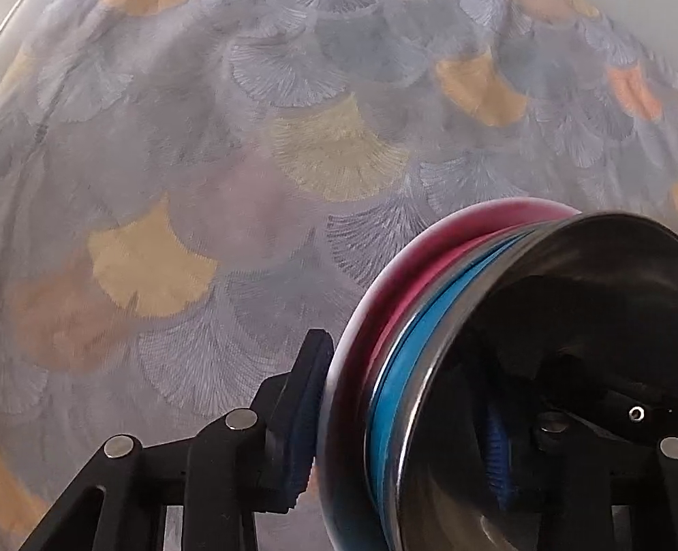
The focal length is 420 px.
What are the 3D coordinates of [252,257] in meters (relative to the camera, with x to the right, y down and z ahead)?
(-0.034, -0.007, 0.160)

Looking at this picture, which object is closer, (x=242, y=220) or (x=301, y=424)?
(x=301, y=424)

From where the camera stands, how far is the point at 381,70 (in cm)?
17.8

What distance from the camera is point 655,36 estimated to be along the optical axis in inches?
9.36

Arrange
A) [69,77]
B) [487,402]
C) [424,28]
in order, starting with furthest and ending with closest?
[424,28]
[69,77]
[487,402]

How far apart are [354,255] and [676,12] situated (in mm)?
431

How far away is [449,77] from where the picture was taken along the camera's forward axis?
18.6 centimetres

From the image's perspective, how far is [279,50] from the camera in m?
0.169

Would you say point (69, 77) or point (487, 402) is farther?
point (69, 77)

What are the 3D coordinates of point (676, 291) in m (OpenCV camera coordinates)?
(0.098, 0.007, 0.093)

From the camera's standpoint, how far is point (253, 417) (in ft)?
0.282

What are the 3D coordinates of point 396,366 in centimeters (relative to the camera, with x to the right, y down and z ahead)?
(1.3, 2.1, 9.5)

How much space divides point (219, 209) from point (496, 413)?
0.406 ft

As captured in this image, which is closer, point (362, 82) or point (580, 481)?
point (580, 481)

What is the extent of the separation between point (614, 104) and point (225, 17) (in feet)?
0.786

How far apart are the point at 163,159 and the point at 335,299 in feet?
0.295

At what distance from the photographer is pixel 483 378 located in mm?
96

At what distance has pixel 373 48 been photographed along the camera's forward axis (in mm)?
179

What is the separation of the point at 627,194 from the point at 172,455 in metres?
0.258

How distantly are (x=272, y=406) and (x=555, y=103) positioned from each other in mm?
216

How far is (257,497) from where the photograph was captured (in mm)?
73

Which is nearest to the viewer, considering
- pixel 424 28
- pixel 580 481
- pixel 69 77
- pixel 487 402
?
pixel 580 481

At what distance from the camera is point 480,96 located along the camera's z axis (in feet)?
0.619
